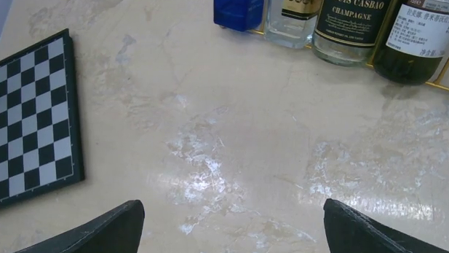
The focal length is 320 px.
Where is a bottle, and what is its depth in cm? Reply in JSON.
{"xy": [431, 11], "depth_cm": 32.6}
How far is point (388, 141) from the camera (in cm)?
41.0
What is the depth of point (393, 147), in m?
0.407
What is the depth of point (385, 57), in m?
0.381
